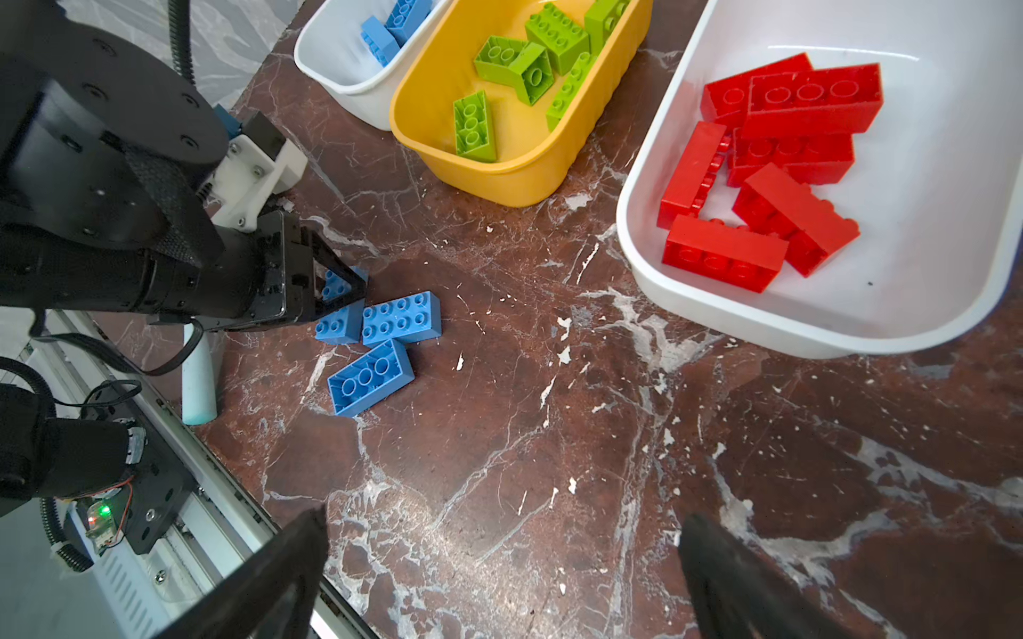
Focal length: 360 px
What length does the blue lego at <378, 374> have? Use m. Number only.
0.071
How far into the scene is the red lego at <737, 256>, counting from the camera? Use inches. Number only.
8.5
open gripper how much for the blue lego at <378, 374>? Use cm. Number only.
3.9
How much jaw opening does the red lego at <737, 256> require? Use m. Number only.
0.033
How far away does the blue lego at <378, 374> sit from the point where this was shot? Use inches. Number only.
11.2
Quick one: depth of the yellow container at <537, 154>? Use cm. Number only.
24.4
